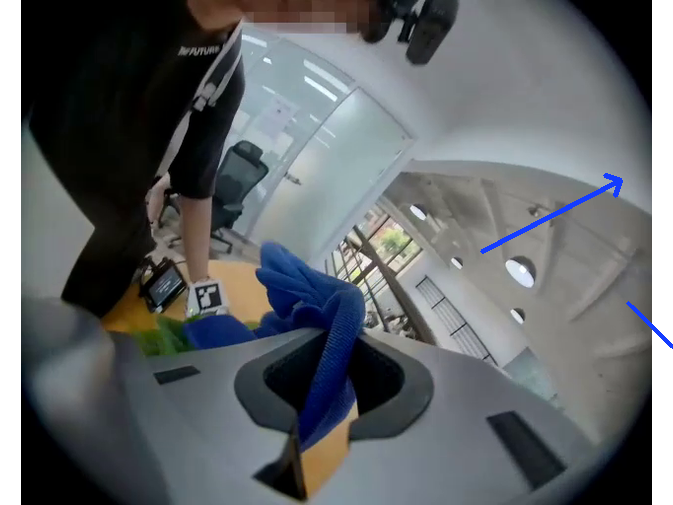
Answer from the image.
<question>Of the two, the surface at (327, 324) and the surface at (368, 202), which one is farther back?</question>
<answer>The surface at (368, 202).</answer>
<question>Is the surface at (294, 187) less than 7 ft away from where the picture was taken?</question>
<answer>Yes.</answer>
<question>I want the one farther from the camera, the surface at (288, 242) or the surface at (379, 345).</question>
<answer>The surface at (288, 242).</answer>
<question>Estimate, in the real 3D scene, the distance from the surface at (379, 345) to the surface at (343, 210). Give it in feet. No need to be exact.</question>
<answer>Approximately 6 ft.</answer>
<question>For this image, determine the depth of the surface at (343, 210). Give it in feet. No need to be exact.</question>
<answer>Approximately 6 ft.</answer>
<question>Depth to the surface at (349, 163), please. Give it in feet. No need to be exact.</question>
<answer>Approximately 5 ft.</answer>
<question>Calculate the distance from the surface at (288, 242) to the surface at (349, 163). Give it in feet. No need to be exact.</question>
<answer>Approximately 4 ft.</answer>
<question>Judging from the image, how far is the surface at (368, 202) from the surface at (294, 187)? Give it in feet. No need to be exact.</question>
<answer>Approximately 3 ft.</answer>
